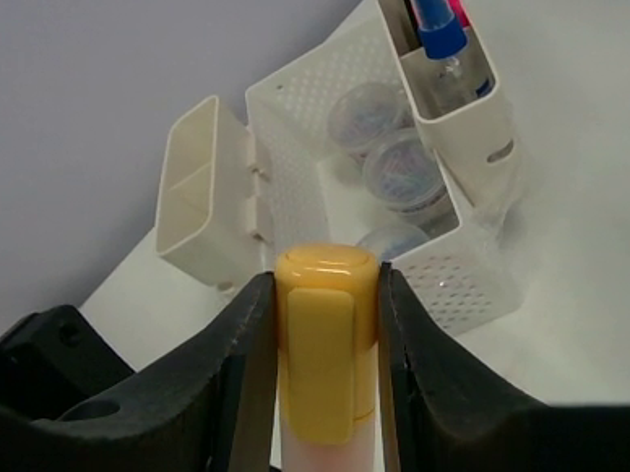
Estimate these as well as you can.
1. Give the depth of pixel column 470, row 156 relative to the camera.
It's about 12.8 inches away.
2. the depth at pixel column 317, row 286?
It's about 5.4 inches away.
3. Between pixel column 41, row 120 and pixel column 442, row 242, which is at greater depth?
Pixel column 41, row 120 is more distant.
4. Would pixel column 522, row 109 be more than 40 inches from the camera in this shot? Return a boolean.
false
